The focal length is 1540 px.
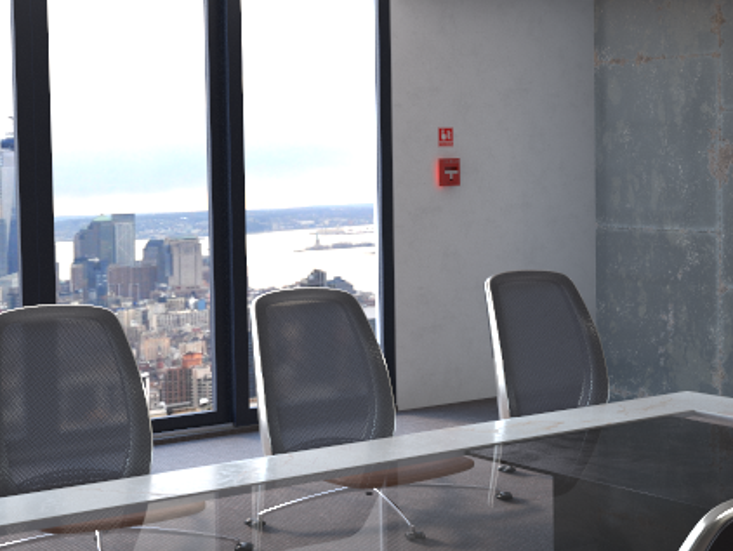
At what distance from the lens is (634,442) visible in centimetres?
446

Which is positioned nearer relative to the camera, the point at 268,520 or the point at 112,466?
the point at 268,520

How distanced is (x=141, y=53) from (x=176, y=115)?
398mm

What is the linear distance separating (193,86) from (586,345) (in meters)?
3.82

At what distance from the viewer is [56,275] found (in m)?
8.16

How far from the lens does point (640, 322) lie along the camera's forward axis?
889cm

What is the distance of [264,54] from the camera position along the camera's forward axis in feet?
28.8

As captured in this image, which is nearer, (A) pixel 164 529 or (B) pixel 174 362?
(A) pixel 164 529

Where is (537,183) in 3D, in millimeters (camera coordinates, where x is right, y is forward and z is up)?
(1112, 9998, 599)

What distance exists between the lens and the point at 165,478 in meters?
4.06

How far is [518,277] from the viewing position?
17.8ft

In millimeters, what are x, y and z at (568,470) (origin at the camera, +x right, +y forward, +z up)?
(537, 4101, -516)

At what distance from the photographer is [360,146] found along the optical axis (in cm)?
919

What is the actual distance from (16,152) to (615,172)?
135 inches

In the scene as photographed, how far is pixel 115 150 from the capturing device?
8.32 metres

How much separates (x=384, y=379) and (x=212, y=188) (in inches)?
156

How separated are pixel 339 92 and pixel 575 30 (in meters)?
1.93

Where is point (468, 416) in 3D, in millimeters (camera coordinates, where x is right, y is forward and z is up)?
(605, 9200, -837)

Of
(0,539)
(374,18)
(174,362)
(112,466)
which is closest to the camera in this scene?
(0,539)

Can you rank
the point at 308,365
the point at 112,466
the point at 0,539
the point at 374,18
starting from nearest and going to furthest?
the point at 0,539 < the point at 112,466 < the point at 308,365 < the point at 374,18

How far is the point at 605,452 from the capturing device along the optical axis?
14.2 ft

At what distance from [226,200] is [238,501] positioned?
16.5 ft

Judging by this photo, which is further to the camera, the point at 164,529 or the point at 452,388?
the point at 452,388
